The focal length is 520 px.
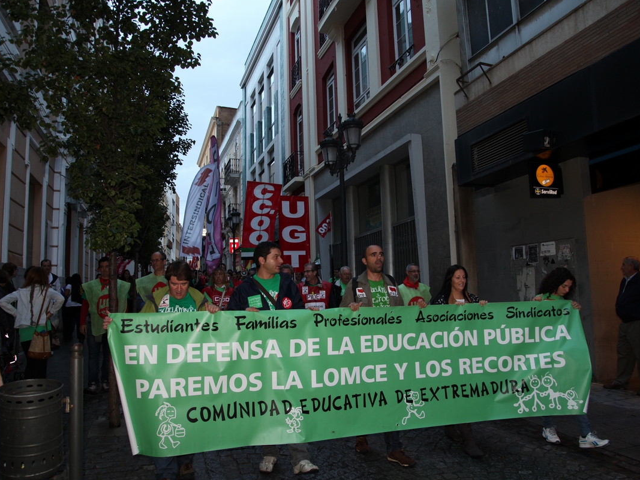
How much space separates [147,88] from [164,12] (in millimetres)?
982

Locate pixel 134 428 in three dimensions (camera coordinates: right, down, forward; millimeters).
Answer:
(-1343, 1362, 3724)

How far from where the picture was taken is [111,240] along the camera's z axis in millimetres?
5860

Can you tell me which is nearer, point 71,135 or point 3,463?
point 3,463

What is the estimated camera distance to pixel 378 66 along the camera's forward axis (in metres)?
13.2

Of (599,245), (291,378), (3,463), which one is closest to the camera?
(3,463)

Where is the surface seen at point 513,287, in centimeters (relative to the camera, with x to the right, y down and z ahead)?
(332, 81, 900)

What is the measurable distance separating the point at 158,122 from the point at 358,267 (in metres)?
10.5

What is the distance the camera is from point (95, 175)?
20.2ft

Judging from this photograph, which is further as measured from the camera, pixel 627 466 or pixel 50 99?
pixel 50 99

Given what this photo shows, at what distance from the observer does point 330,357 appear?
429cm

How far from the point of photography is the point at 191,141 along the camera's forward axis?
17.8 meters

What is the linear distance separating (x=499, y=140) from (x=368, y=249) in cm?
453

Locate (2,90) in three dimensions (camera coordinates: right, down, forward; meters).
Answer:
(-3.88, -1.83, 6.24)

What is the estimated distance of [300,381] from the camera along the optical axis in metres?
4.17

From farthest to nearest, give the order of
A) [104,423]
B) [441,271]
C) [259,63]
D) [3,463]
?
[259,63] → [441,271] → [104,423] → [3,463]

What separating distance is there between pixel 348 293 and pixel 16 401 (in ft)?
9.32

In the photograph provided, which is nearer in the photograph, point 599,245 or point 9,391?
point 9,391

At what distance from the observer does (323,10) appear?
16692 millimetres

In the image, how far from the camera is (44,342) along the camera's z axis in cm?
613

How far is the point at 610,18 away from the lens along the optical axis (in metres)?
6.69

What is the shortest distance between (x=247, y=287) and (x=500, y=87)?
6.36 meters

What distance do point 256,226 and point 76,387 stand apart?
10.0 metres
